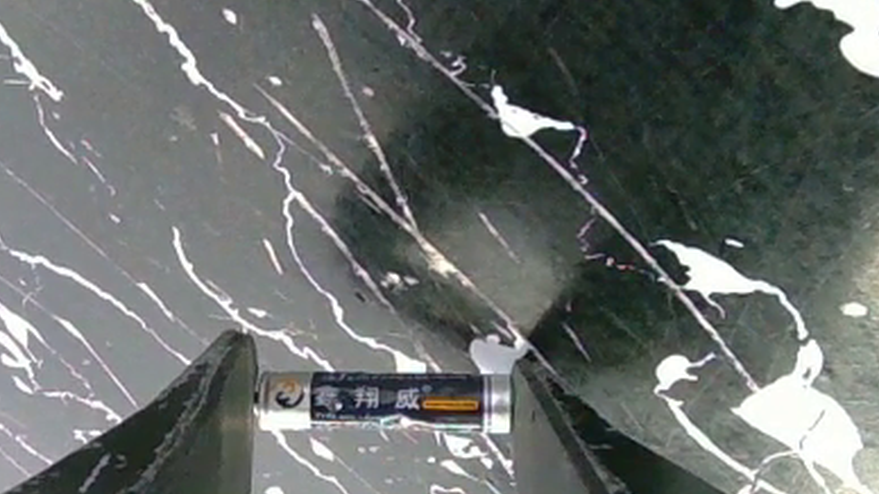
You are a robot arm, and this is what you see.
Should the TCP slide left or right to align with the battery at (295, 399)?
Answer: Left, as far as I can tell.
